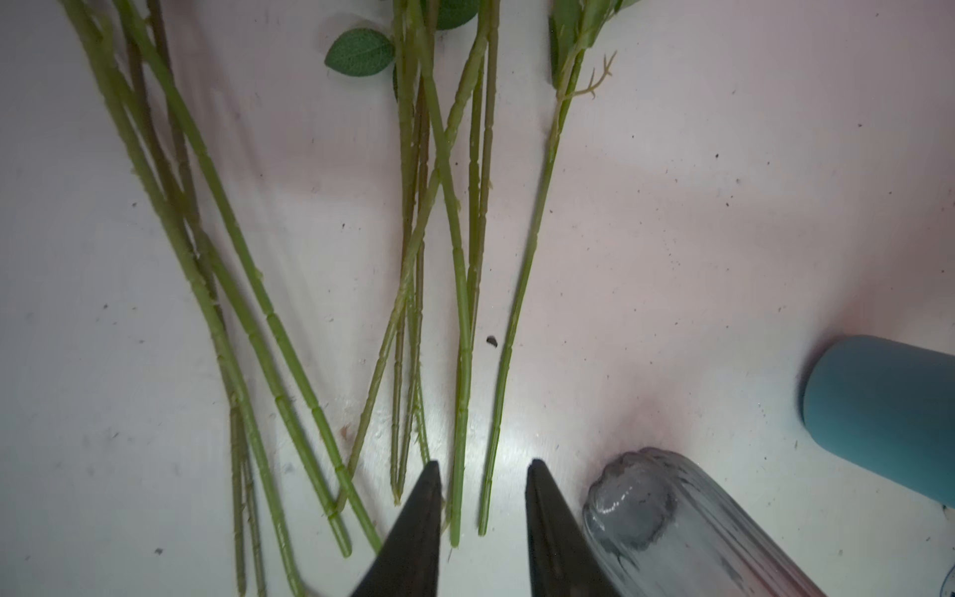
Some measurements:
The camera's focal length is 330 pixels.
- Check the distance from my fingertips to the stem @ (568, 81). I need it in mm.
- Looks like 196 millimetres.
